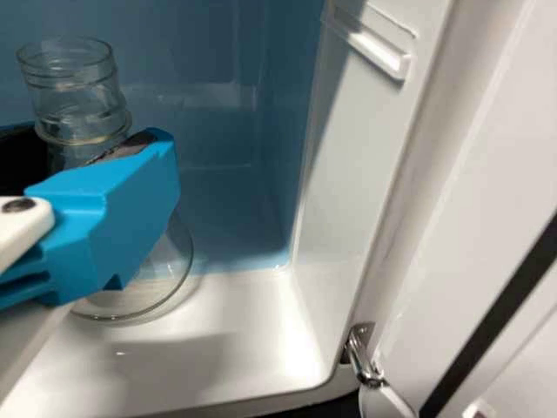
Point (x=203, y=320) has a depth from the camera of 21.4 centimetres.
Point (x=358, y=225) has a depth from the camera of 15.8 centimetres.
Point (x=501, y=392) has a depth from the camera of 12.8 centimetres.
Point (x=337, y=323) has a depth from the camera of 17.8 centimetres.
Point (x=415, y=341) has a depth from the camera of 14.9 centimetres.
Point (x=428, y=394) has a depth from the camera of 14.9 centimetres.
